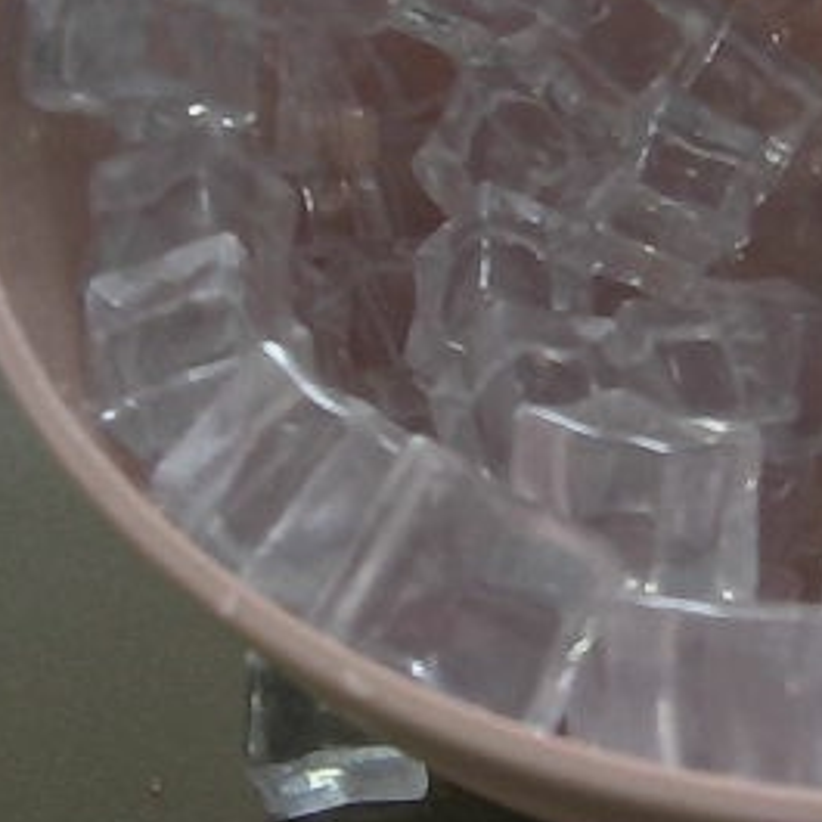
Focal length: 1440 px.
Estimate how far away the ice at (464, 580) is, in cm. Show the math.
True size ≈ 2.3 cm
Opposite edges: (368, 534), (585, 640)
Apparent size = √((585 - 368)² + (640 - 534)²) = 242 px
Distance from the camera = focal length · true size / apparent size = 1440 · 2.3 / 242 = 13.7 cm
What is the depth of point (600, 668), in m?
0.133
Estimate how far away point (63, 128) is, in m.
0.178
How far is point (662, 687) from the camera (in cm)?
13.1
